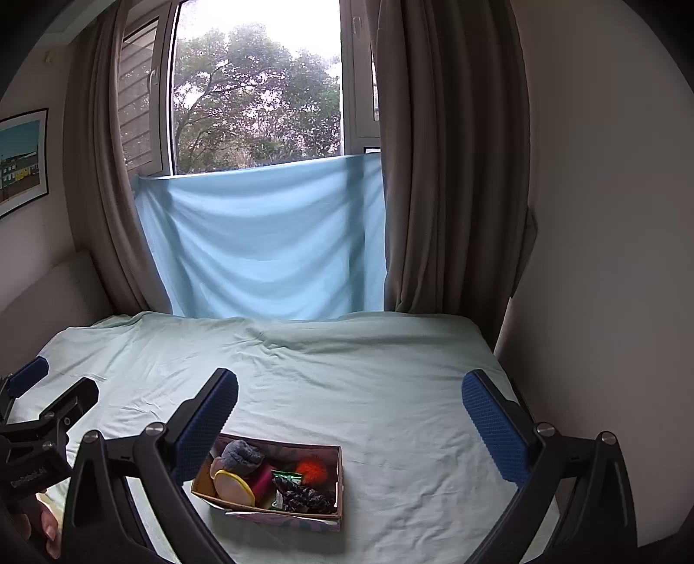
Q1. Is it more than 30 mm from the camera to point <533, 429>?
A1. yes

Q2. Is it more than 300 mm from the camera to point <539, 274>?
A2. yes

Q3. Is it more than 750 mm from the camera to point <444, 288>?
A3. yes

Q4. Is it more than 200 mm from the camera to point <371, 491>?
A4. yes

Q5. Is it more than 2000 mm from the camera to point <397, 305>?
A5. no

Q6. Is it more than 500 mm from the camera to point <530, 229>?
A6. yes

